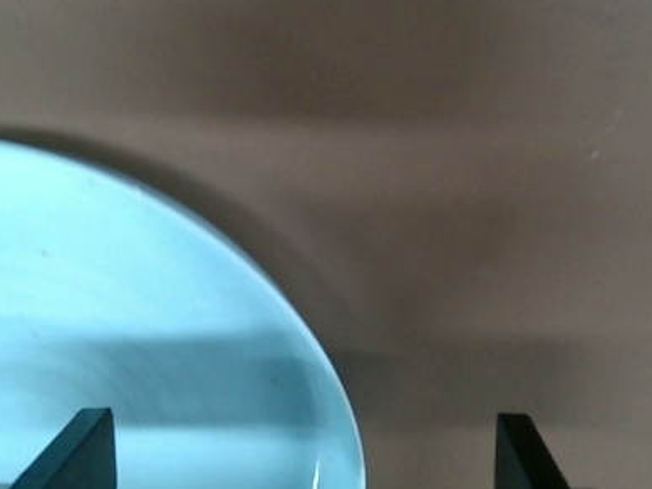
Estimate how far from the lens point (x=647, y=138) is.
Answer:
About 0.145 m from the camera.
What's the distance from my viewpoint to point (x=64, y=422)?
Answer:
That's 0.187 m.
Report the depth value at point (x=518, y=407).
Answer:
About 0.181 m.
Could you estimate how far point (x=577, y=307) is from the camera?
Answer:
0.166 m.
